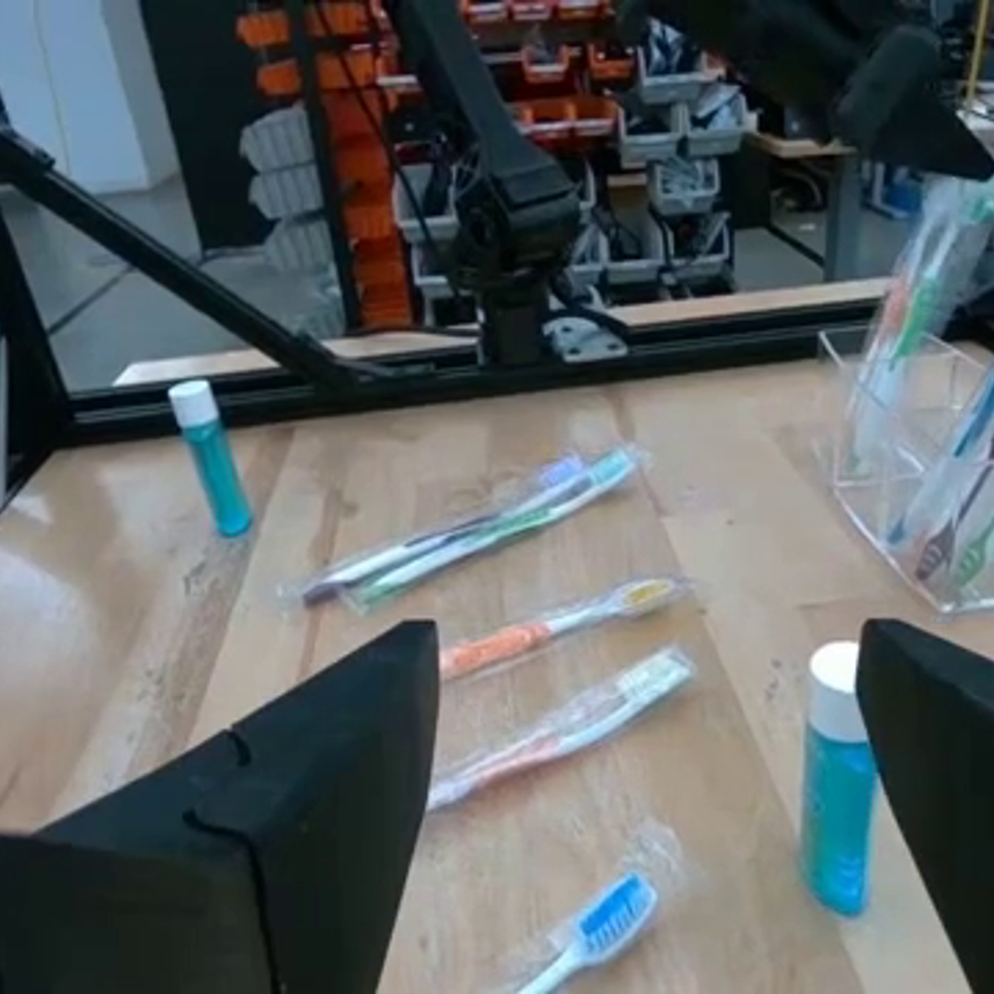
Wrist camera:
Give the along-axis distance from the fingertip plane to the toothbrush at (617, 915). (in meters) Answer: Close to 0.13 m.
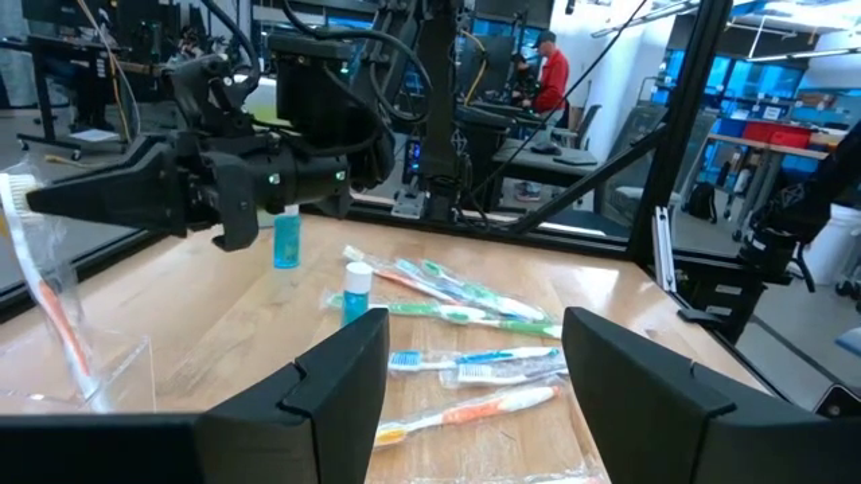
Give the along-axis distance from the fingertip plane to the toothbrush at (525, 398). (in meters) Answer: Close to 0.21 m.
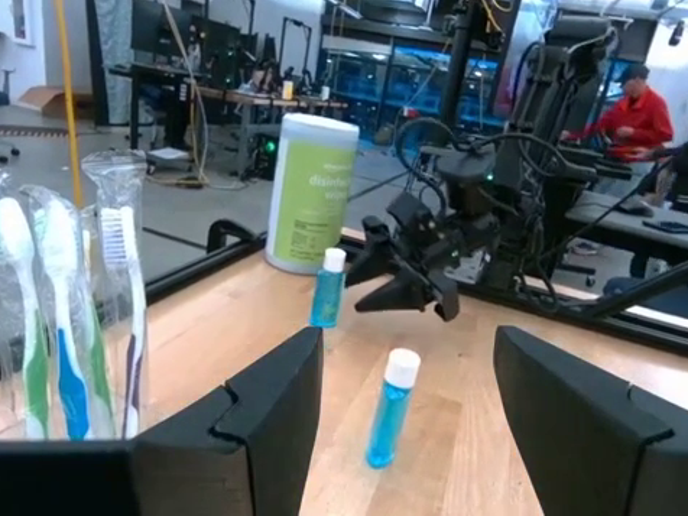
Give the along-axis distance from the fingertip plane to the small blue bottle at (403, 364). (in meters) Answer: Close to 0.19 m.
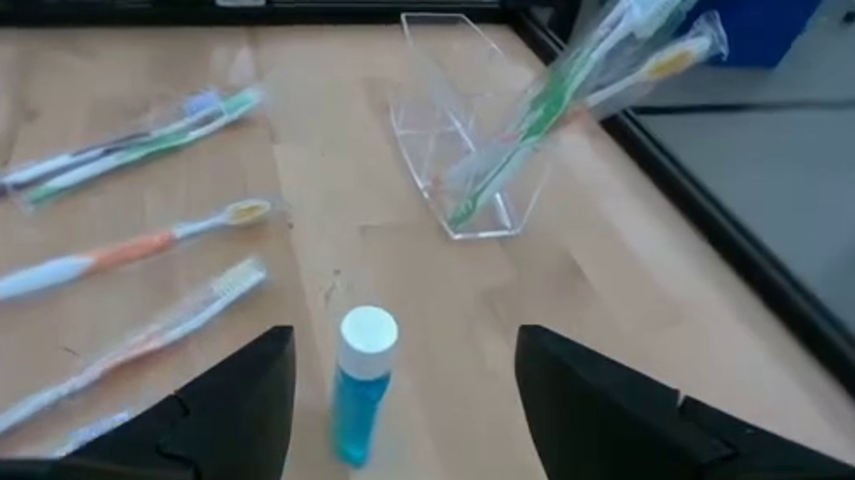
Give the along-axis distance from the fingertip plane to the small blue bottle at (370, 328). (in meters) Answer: Close to 0.10 m.
